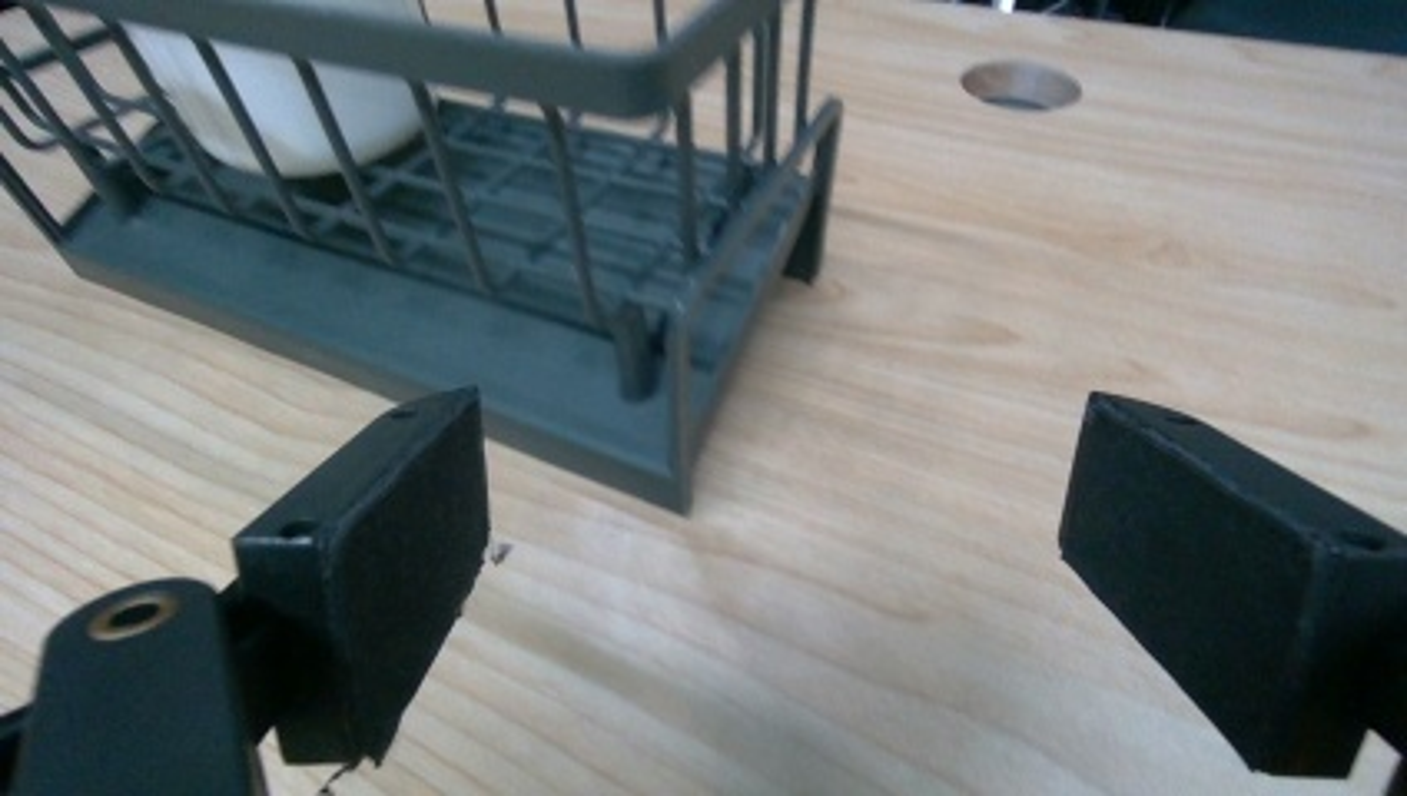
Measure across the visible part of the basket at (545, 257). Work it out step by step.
Real span ≈ 24.1 cm
Edges: (61, 255), (821, 255)
Apparent span = 821 - 61 = 760 px
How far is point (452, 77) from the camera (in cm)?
11.0
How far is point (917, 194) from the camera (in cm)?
25.6
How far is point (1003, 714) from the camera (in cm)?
13.6
